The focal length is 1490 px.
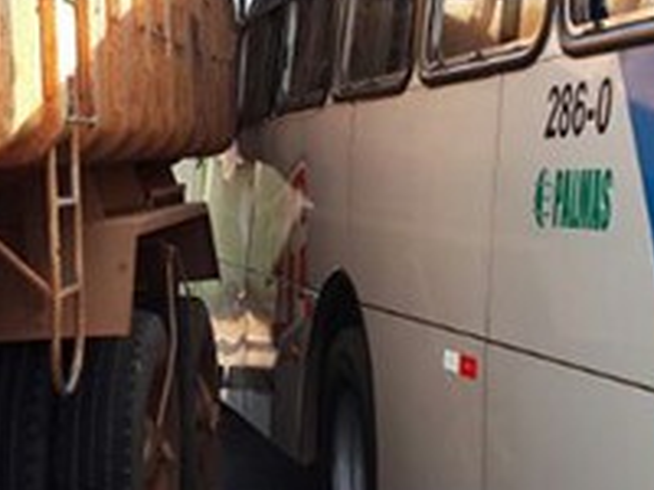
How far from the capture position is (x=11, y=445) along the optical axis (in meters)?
4.93

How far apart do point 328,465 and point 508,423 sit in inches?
81.3

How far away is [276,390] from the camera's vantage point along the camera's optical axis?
6.69 m

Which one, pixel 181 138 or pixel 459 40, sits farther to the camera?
pixel 181 138

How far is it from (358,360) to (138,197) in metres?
1.50

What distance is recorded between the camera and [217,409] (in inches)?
272

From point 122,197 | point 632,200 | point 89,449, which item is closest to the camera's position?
point 632,200

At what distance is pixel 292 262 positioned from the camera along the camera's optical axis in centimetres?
641

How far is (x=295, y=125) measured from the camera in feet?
21.2

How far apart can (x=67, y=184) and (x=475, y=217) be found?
1.28 m

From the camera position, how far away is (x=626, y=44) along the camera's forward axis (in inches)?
120

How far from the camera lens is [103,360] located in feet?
16.6

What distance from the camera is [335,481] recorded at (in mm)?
5511

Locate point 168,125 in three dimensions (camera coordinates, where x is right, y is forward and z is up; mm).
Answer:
(-648, 6077, 487)

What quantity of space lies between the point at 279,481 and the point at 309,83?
7.84ft

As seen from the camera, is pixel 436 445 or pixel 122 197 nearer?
pixel 436 445

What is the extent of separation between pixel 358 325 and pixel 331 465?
70 cm

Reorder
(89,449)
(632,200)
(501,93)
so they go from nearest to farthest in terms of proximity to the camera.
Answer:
(632,200) < (501,93) < (89,449)

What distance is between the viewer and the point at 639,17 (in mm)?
3027

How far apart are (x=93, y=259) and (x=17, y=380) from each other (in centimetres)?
47

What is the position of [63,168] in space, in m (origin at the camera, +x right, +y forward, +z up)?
(-0.77, 4.36, 0.23)

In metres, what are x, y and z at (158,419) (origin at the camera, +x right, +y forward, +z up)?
(-0.64, 5.64, -0.66)

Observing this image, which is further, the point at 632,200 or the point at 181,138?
the point at 181,138
